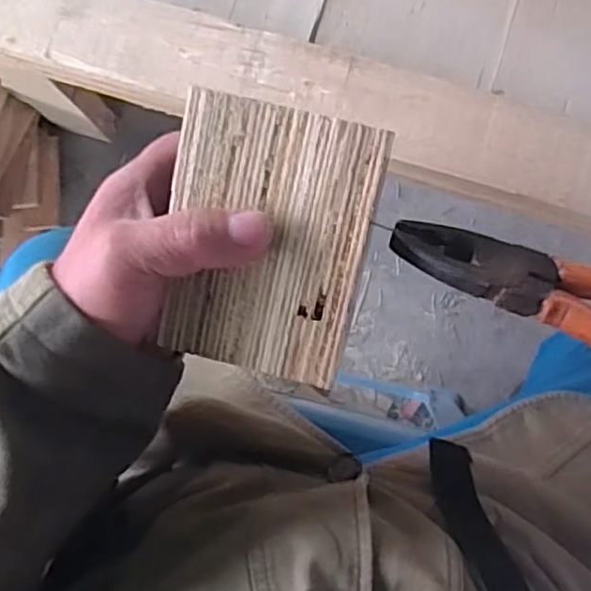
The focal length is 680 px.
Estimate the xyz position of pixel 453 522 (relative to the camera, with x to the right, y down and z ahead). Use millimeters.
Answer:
(88, 124, 373)

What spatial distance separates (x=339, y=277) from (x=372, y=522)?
13.2cm

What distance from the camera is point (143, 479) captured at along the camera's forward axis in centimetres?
43.3

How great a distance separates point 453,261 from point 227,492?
190mm

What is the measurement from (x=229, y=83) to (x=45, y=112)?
723 mm

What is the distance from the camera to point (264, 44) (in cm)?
43.1

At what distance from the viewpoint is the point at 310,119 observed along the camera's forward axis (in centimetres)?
28.5

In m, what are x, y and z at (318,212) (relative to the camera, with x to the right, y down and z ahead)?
(0.010, -0.036, 0.293)

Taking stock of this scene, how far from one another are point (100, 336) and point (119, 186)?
0.072 meters

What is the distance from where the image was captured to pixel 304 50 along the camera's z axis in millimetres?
427

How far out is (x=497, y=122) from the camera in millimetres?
419

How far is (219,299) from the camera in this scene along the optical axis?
12.20 inches

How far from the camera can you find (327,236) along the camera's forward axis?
295mm

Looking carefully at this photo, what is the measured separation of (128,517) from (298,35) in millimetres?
316

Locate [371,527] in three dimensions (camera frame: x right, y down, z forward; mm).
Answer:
(38, 114, 338)

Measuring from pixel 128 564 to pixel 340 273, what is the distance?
19.1 centimetres

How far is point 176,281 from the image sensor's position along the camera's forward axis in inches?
12.22

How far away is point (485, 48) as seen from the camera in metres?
0.438
